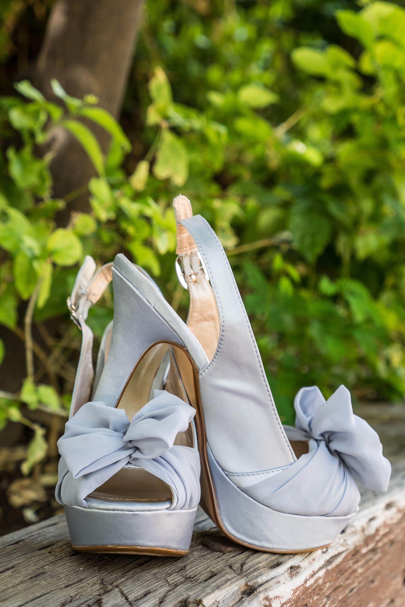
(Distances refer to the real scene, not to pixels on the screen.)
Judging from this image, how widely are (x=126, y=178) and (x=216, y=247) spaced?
0.77 meters

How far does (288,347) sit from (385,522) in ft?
2.22

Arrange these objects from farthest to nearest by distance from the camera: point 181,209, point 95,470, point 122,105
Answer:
point 122,105
point 181,209
point 95,470

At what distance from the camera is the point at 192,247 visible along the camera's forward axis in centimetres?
47

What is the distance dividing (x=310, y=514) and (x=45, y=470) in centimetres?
78

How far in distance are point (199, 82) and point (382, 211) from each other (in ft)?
3.32

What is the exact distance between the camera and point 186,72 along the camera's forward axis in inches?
67.8

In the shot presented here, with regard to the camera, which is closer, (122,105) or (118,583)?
(118,583)

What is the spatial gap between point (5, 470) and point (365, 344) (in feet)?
2.73

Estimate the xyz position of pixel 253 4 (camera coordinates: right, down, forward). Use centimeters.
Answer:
(22, -128, 186)

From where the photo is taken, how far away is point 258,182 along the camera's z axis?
1364 millimetres

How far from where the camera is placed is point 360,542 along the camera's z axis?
512 mm

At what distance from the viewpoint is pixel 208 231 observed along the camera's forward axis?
17.1 inches

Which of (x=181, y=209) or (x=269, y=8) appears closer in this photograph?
(x=181, y=209)

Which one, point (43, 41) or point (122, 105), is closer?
point (43, 41)

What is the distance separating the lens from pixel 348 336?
100cm

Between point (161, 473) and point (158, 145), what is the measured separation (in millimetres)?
762

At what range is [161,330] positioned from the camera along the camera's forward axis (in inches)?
17.1

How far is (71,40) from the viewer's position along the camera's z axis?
99 cm

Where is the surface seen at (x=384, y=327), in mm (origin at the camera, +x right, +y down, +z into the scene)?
(419, 56, 1001)

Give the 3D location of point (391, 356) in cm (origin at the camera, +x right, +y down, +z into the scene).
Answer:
(51, 14, 117)

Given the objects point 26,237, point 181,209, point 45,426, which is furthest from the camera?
point 45,426

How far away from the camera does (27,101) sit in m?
1.07
